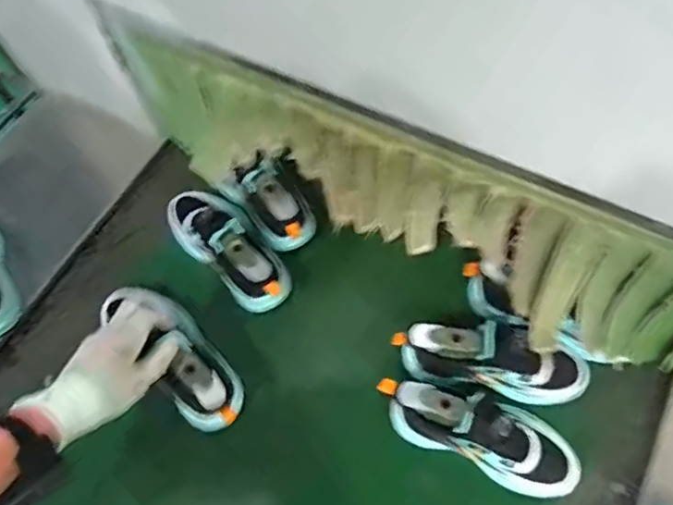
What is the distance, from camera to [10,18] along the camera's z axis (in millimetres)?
1011

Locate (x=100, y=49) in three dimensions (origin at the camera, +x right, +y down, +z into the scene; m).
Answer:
(-0.491, -0.422, 1.201)

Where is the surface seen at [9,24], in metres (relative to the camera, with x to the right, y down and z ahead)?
(-0.571, -0.398, 1.012)

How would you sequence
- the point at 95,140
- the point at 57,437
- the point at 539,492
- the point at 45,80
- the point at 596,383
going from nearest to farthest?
1. the point at 57,437
2. the point at 539,492
3. the point at 596,383
4. the point at 95,140
5. the point at 45,80

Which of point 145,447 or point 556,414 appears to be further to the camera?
point 556,414

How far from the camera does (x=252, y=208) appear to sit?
789mm

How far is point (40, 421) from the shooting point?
0.493 metres

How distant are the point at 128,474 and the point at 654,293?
61.2 centimetres

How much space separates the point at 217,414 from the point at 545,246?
16.52 inches

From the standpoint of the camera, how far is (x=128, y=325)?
581 millimetres

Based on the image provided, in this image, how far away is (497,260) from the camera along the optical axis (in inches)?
26.51

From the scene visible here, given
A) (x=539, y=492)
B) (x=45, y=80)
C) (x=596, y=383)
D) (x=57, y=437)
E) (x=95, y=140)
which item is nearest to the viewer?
(x=57, y=437)

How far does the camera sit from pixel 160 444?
66.7 centimetres

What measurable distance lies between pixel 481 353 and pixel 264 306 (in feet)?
0.916

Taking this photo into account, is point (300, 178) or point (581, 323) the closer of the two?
point (581, 323)

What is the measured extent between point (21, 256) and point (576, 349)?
773mm

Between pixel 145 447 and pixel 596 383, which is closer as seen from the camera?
pixel 145 447

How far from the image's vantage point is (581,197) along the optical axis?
531 millimetres

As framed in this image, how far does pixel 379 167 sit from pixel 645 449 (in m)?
0.452

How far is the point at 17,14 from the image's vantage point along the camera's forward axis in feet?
3.351

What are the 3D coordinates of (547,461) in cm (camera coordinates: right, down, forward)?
(24.1, 23.9, 63.9)

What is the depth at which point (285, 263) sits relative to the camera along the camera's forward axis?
2.576 ft

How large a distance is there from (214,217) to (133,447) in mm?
287
